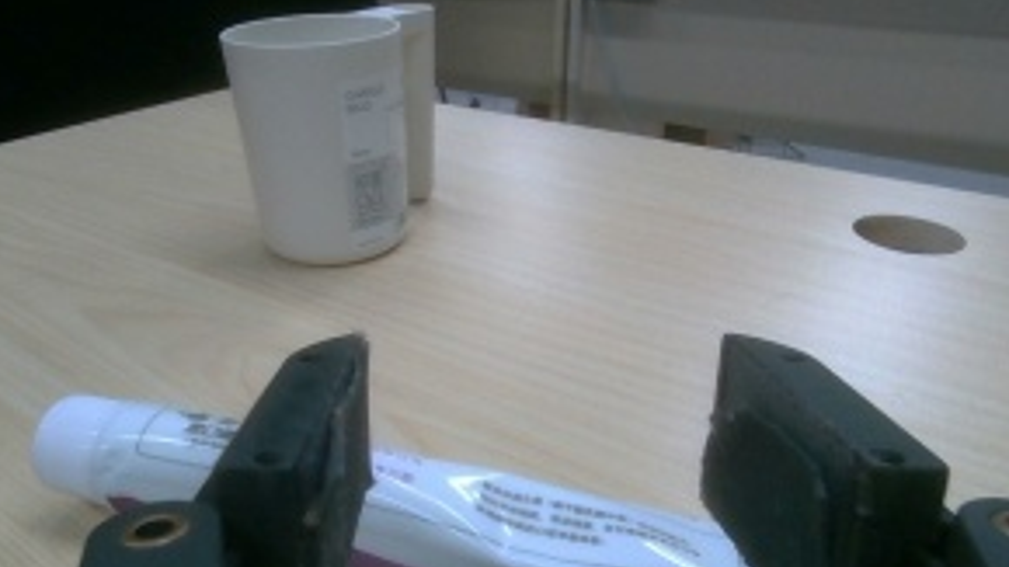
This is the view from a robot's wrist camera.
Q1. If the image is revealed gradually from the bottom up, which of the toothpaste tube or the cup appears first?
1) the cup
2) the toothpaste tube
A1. 2) the toothpaste tube

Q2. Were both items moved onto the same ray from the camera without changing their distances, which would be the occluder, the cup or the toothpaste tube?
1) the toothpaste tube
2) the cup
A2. 1) the toothpaste tube

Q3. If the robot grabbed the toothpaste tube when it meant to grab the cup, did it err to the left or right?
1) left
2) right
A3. 2) right

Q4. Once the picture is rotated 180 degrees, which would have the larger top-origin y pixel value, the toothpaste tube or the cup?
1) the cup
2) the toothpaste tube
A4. 1) the cup

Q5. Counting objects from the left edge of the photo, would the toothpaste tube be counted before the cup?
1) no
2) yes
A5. 1) no

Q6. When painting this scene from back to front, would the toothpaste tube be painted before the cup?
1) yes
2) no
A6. 2) no

